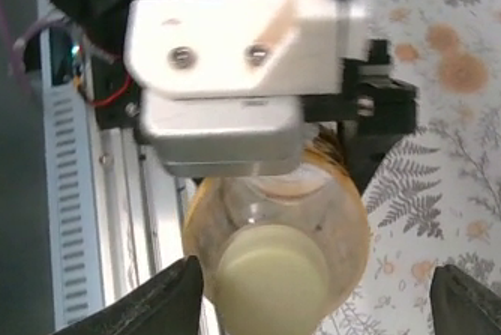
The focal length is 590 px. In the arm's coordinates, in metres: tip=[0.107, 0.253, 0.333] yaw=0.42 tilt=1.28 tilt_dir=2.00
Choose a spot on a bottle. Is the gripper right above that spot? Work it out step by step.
Bottle: pixel (284, 244)
Where the gripper would land: (315, 276)
Offset right in the image ≈ -0.007 m
Offset up in the image ≈ 0.008 m
Image right, in the arm's axes = (cos(yaw), sin(yaw)) = (cos(0.42), sin(0.42)) = (0.913, 0.408)
Image up, in the arm's axes = (-sin(yaw), cos(yaw)) = (-0.408, 0.913)
Move = offset right × image right + offset up × image up = -0.007 × (0.913, 0.408) + 0.008 × (-0.408, 0.913) = (-0.010, 0.004) m
Target = tip + move = (0.107, 0.253) + (-0.010, 0.004) = (0.097, 0.257) m
Distance to move = √((-0.010)² + 0.004²) = 0.011 m
Lined up (within 0.02 m)? 0.011 < 0.02, so yes
